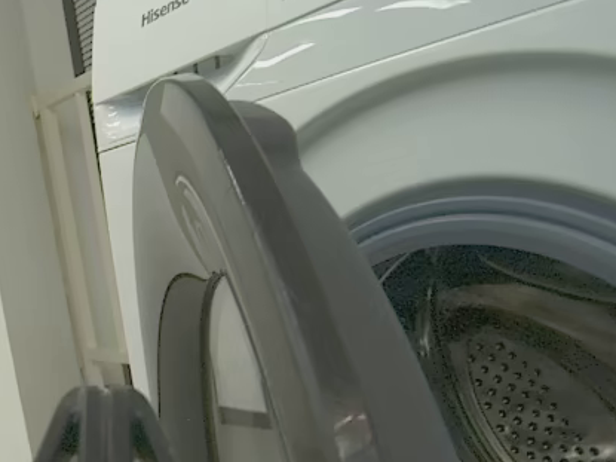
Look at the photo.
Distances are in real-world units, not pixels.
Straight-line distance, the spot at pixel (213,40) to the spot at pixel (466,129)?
Somewhere around 6.7 inches.
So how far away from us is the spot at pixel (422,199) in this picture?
15.1 inches, roughly.
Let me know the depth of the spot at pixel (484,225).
I'd say 14.3 inches.
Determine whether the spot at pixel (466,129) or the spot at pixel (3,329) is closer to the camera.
The spot at pixel (466,129) is closest.
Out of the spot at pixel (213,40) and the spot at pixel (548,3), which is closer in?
The spot at pixel (548,3), it seems.
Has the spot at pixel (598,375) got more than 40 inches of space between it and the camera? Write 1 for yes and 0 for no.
0
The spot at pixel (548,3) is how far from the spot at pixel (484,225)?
The distance is about 3.7 inches.
